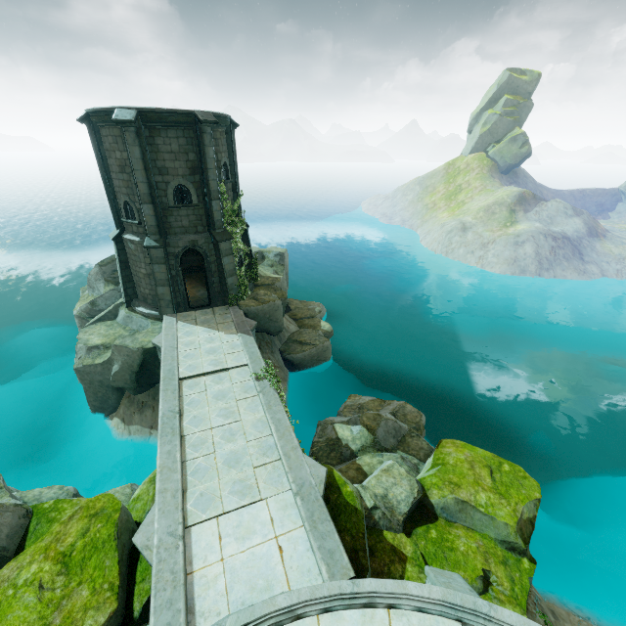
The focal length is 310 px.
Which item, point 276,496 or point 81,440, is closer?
point 276,496

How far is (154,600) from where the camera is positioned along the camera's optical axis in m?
6.52

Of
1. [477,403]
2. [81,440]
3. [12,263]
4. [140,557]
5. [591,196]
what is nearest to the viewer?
[140,557]

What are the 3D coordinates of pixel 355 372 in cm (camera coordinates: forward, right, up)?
(3281, 446, -620)

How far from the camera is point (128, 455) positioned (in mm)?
15953

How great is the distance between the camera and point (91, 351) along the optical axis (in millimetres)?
17016

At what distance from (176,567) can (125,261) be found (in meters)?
15.9

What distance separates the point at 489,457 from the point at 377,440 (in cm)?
441

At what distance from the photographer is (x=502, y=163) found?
55.7 meters

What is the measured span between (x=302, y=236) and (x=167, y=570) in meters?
64.7

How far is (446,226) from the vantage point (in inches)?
1813

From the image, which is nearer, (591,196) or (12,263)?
(591,196)

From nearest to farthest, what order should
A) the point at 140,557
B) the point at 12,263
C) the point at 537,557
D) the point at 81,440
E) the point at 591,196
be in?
the point at 140,557 < the point at 537,557 < the point at 81,440 < the point at 591,196 < the point at 12,263

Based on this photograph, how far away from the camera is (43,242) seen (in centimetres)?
7688

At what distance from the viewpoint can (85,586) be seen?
7.19 metres

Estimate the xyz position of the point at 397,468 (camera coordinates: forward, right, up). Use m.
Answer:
(11.73, 3.17, -5.81)

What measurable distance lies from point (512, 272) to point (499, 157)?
30.7 meters

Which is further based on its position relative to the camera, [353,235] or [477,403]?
[353,235]

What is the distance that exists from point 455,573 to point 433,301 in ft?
110

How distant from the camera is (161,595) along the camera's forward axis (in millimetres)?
6594

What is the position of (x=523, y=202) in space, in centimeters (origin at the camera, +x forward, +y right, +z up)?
(4372, 2944, 1537)

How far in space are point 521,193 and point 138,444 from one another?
53.3 meters

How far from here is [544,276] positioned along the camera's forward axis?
37.1 metres
